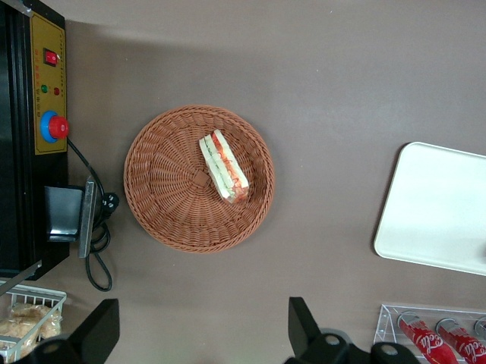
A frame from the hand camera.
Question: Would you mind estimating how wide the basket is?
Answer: 29.0 cm.

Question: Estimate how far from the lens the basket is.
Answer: 60.9 cm.

